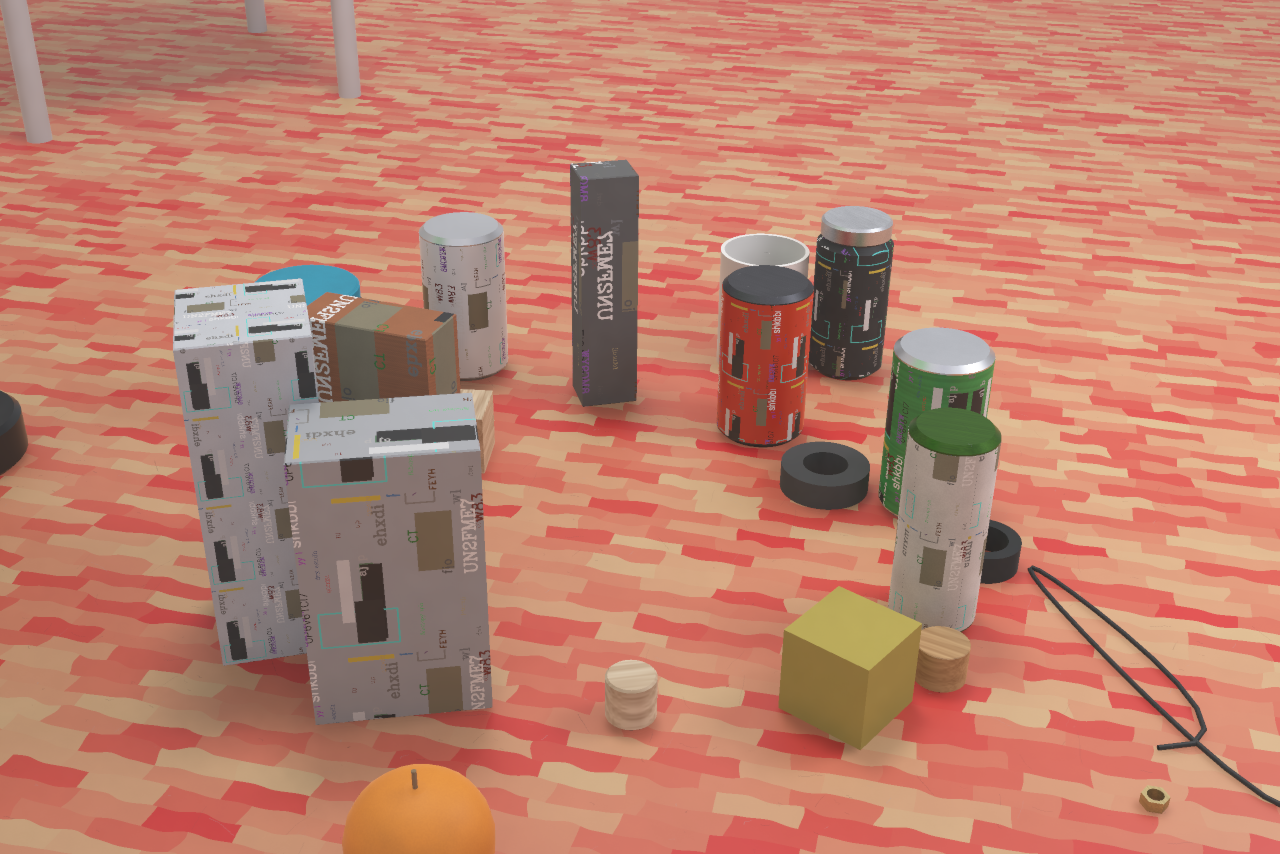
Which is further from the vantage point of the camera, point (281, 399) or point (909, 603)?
point (909, 603)

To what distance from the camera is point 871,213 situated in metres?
1.15

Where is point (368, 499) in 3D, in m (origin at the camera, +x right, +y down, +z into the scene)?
(-0.139, 0.037, 0.746)

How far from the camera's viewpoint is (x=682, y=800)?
2.499 ft

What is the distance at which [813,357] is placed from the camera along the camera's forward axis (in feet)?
3.90

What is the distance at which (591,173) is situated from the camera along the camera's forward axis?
1.06 meters

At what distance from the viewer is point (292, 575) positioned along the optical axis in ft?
2.75

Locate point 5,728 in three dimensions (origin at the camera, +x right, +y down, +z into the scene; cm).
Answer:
(-34.9, 16.6, 80.5)

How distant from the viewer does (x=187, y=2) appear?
7.576ft

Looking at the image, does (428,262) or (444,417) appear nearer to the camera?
(444,417)

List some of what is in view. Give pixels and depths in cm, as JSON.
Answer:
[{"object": "can", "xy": [764, 355], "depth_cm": 104.6}, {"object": "box", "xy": [242, 452], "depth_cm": 79.2}]

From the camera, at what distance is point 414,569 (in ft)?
2.53

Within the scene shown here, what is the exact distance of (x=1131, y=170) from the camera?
5.411 ft

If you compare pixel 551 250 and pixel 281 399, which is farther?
pixel 551 250

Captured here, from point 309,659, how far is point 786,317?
1.397ft

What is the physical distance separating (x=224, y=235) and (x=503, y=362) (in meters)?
0.42

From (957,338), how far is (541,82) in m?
1.10

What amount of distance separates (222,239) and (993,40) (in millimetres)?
1239
